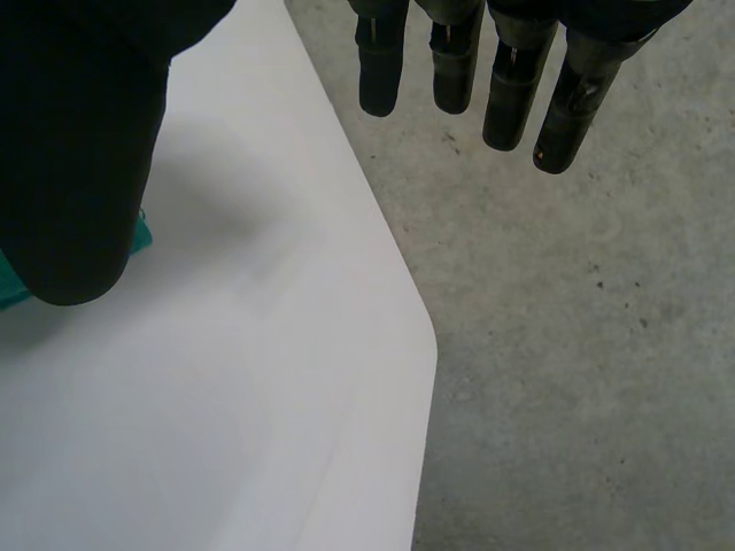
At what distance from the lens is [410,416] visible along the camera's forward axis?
0.424 m

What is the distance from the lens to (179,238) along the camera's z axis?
226mm

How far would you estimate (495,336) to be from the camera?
597 millimetres

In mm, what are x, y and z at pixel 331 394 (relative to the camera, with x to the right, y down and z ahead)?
(-21, 81, 298)

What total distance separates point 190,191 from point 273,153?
0.392 ft

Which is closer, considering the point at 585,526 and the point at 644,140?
the point at 644,140

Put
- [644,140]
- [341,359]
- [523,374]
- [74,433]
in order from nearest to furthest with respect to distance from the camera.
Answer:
[74,433], [341,359], [644,140], [523,374]

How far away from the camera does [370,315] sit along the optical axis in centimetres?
40.9

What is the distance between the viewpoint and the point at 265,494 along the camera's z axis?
0.695 ft

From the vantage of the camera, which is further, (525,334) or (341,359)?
(525,334)

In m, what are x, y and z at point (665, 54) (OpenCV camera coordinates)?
(0.290, -0.208, 0.430)

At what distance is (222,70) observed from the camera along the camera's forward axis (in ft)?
1.066

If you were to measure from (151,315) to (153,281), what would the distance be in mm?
17

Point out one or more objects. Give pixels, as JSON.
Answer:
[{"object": "towel", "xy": [141, 235]}]

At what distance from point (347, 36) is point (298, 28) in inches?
2.19

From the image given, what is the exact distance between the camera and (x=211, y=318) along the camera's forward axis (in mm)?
221

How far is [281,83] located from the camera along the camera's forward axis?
1.362 feet

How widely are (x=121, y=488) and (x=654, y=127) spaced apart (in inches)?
21.02
